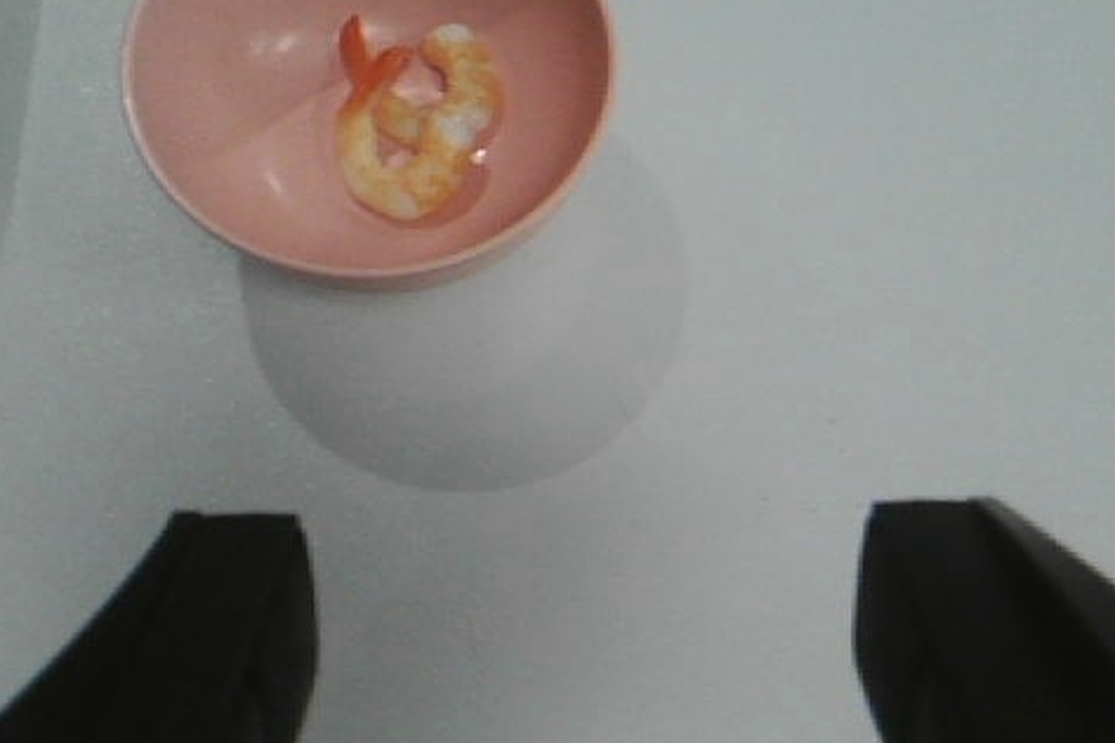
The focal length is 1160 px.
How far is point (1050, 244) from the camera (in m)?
0.372
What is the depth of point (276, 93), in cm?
36.1
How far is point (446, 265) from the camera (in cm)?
29.4
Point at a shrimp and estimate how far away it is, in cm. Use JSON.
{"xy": [437, 130], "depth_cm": 35.5}
